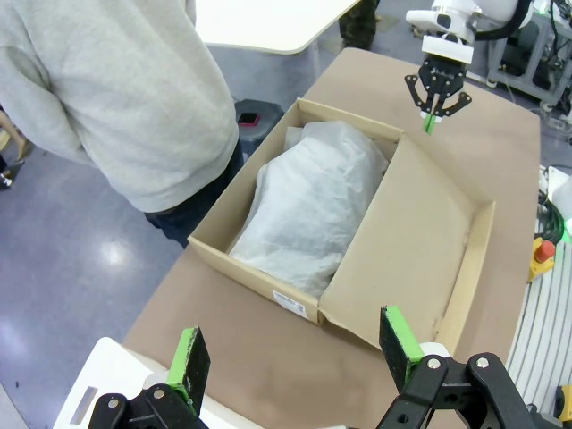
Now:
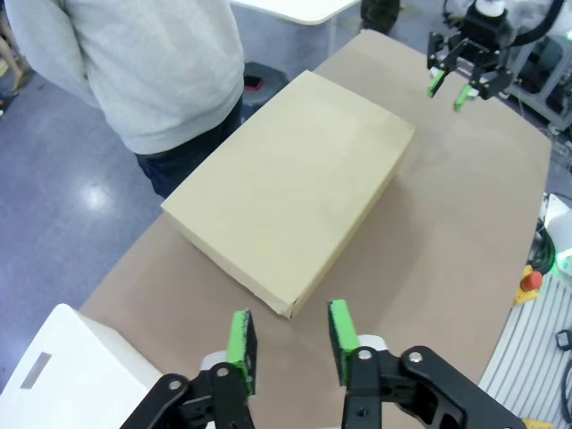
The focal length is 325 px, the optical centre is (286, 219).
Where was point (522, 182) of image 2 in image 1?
[517, 161]
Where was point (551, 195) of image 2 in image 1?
[550, 167]
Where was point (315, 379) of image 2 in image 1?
[354, 377]
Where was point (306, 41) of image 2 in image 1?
[292, 70]
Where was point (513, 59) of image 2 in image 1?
[493, 47]
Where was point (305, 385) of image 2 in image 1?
[345, 384]
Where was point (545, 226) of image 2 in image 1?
[549, 198]
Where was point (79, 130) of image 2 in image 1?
[90, 189]
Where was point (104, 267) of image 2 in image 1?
[134, 317]
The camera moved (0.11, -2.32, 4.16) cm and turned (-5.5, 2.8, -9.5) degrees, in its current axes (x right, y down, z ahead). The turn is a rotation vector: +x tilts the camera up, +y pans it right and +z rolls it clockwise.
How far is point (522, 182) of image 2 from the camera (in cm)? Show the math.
Match in image 1: (517, 161)
Lens distortion: too large to triangulate
Depth ≈ 57.9 cm
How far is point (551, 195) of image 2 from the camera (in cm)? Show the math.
Match in image 1: (550, 167)
Lens distortion: too large to triangulate
Depth ≈ 69.1 cm
